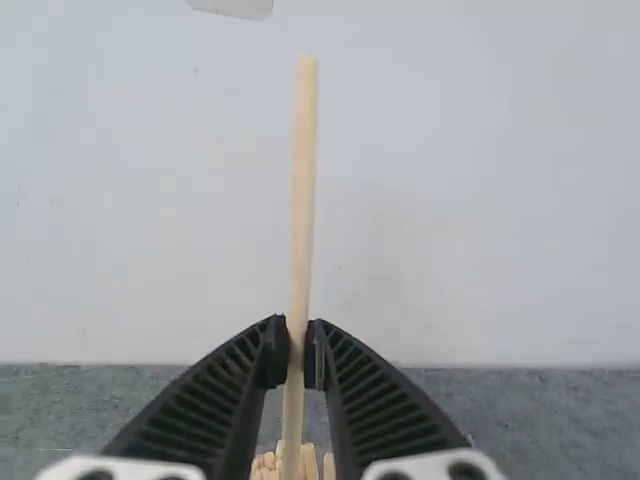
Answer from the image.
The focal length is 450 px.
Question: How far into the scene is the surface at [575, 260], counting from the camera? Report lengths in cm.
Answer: 42.4 cm

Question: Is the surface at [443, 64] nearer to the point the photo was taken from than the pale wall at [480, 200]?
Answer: Yes

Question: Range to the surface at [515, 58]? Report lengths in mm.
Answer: 326 mm

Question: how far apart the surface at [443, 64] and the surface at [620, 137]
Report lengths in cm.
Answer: 16.3 cm

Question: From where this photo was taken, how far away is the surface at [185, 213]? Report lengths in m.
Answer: 0.371 m

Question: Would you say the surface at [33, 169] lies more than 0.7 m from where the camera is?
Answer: No

